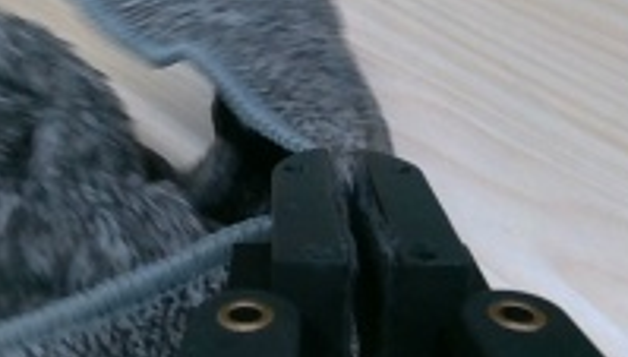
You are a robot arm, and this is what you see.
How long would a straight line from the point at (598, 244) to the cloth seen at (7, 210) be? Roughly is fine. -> 164 millimetres.
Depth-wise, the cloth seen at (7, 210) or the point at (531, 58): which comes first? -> The cloth seen at (7, 210).
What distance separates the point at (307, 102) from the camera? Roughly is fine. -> 141 millimetres.
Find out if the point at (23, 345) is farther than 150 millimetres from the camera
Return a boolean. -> False
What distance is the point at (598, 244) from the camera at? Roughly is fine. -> 208 millimetres.
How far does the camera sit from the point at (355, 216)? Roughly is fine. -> 96 millimetres.
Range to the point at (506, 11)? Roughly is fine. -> 258 millimetres.
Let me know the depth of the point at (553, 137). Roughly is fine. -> 228 millimetres.
